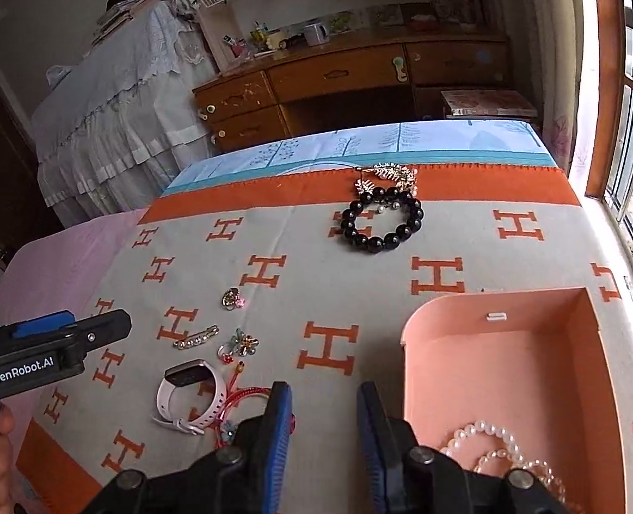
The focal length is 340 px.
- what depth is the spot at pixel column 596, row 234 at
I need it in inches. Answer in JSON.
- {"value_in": 9.7}
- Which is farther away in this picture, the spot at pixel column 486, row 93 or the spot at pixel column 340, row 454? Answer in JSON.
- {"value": "spot at pixel column 486, row 93"}
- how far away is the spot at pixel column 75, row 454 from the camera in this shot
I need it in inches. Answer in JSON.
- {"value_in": 9.4}
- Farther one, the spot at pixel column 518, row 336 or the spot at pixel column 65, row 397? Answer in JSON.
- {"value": "spot at pixel column 65, row 397"}
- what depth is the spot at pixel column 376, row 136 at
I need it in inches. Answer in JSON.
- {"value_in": 19.5}
